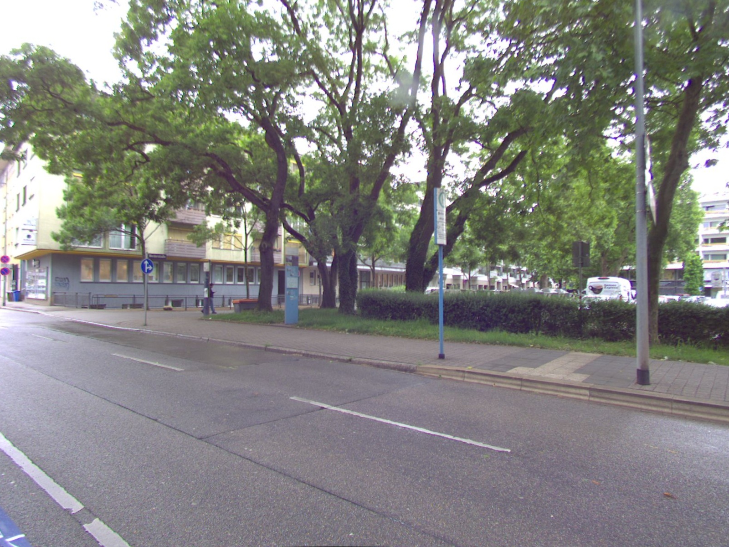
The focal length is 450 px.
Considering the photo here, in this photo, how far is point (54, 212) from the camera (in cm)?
3012

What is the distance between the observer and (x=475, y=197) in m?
18.2

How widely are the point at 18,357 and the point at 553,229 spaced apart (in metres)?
25.2

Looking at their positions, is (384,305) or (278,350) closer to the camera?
(278,350)

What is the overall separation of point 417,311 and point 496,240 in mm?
6911

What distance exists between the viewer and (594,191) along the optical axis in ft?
78.8

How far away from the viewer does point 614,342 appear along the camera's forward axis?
12.5 m

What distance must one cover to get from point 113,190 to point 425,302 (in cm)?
1613

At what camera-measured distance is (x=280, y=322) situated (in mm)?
17346

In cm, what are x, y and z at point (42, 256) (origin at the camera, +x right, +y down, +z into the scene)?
(-2370, -122, 3210)

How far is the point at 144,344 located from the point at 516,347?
9.72m

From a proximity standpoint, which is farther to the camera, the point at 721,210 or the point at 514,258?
the point at 721,210

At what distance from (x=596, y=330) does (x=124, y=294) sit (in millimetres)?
33564

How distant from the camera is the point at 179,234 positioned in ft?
125

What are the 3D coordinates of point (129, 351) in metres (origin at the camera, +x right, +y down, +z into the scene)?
(-5.65, 1.81, 10.64)

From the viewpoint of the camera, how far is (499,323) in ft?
47.1

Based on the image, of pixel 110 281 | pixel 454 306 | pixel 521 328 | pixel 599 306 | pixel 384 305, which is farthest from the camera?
pixel 110 281

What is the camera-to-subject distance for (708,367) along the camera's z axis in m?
8.33

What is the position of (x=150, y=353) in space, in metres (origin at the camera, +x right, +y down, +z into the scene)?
(-5.03, 1.83, 10.42)

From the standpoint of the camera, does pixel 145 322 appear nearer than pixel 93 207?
Yes

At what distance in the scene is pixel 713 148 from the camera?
1675cm

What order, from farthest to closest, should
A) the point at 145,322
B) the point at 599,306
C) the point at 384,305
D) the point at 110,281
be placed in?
the point at 110,281 > the point at 145,322 > the point at 384,305 > the point at 599,306

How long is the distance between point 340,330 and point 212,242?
29.6 m
